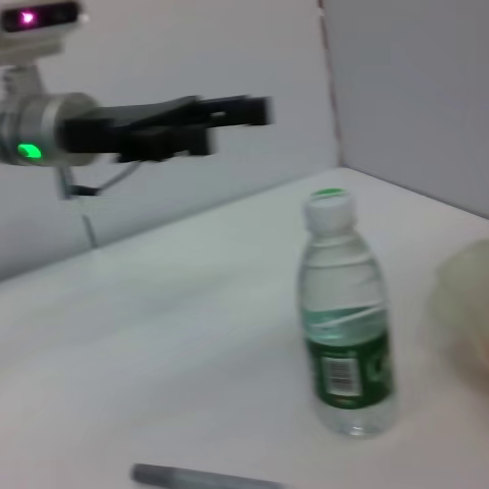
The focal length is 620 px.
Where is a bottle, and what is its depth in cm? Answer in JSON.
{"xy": [341, 294], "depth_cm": 39.9}
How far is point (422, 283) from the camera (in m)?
0.61
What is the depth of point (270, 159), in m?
0.94
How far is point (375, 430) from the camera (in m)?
0.43
